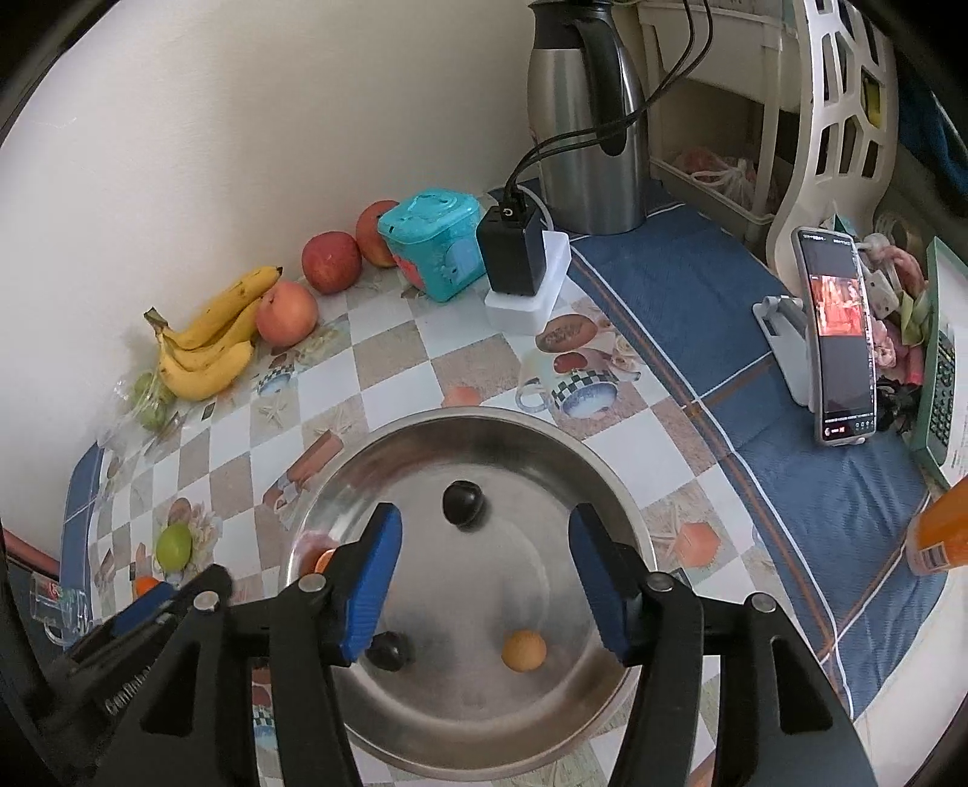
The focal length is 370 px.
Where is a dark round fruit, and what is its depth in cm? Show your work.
Pixel: (461, 498)
Endpoints: (451, 523), (472, 481)
Size in pixels = √((472 - 451)² + (523 - 481)²) = 47 px
Physical size ≈ 3.0 cm
Depth = focal length × physical size / size in pixels = 370 × 3.0 / 47 = 23.6 cm
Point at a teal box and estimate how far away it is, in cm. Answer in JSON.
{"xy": [428, 233], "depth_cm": 28.3}
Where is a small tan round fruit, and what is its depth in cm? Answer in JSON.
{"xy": [526, 651], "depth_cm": 17.3}
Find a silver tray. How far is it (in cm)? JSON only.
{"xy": [455, 714], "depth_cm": 17.6}
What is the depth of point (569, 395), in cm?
27.0
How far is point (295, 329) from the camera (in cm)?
35.3
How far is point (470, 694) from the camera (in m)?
0.182
